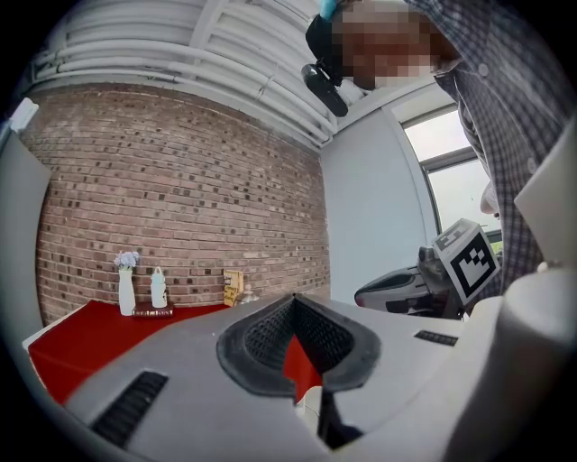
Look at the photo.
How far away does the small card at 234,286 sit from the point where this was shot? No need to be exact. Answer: 794 mm
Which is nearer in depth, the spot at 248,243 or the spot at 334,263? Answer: the spot at 248,243
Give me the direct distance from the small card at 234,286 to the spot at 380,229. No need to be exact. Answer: 1326 mm
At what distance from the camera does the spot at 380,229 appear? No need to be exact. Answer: 1169 mm
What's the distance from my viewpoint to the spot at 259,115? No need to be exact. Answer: 1194 mm
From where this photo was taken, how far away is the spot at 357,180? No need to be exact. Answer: 1387 mm
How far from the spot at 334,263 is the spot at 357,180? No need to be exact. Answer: 980 mm
